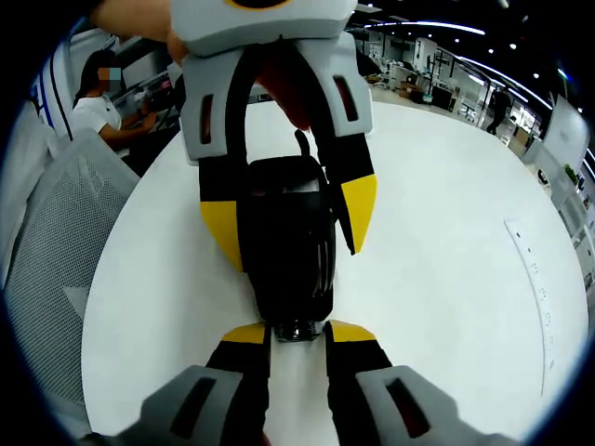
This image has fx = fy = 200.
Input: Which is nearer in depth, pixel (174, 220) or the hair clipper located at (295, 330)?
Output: The hair clipper located at (295, 330).
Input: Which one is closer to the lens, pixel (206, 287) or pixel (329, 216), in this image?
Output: Pixel (329, 216).
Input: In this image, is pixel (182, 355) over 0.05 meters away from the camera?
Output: Yes.
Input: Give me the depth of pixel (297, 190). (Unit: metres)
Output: Roughly 0.086 meters.
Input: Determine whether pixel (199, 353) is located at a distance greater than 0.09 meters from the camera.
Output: Yes.
